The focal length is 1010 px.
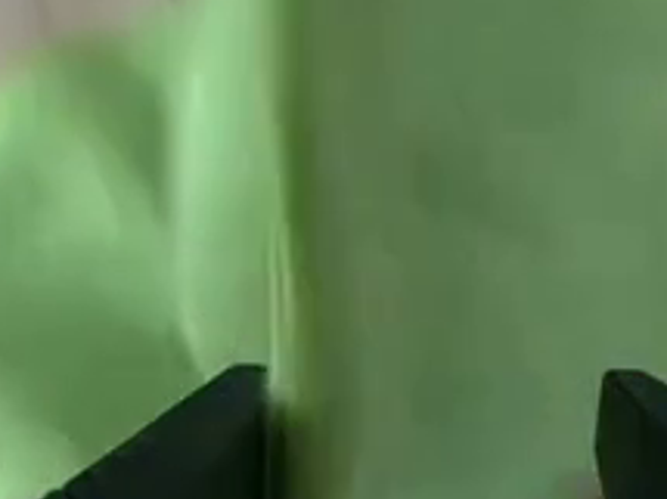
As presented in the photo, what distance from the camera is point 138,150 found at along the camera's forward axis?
0.743ft

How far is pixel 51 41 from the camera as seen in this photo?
9.66 inches

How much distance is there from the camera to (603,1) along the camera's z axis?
8.42 inches

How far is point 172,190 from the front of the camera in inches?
8.82

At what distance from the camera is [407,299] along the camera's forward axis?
20.7 cm

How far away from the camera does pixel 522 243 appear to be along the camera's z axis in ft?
0.679

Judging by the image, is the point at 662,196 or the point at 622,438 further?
the point at 662,196

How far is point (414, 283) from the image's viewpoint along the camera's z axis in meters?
0.207

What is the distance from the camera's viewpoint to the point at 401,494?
201mm

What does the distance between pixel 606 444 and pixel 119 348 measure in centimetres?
13.4

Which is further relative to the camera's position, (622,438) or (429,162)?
(429,162)

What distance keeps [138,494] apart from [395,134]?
0.151 m

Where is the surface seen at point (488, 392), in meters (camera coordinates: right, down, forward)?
(0.031, 0.029, 0.202)

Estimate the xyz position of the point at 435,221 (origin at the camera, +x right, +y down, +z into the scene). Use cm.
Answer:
(2.2, -0.6, 20.9)

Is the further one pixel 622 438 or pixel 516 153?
pixel 516 153

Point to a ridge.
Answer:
(268, 144)

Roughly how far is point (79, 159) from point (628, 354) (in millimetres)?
126
